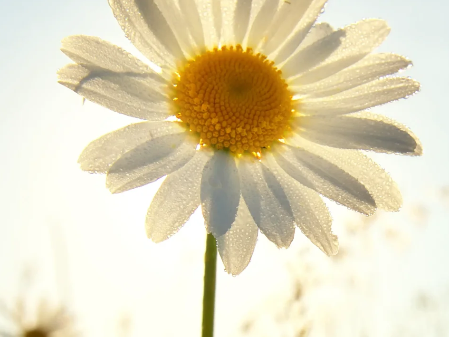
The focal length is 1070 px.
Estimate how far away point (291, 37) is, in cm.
15.0
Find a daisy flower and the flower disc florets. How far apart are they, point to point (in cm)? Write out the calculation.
Daisy flower: at (238, 91), depth ≈ 15.1 cm
Flower disc florets: at (233, 100), depth ≈ 14.9 cm
Offset across the image ≈ 0.1 cm
Depth offset = 15.1 - 14.9 = 0.2 cm
Distance = √(offset across the image² + depth offset²) = √(0.1² + 0.2²) = 0.2 cm
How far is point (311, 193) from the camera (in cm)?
14.4
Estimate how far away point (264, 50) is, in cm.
15.3
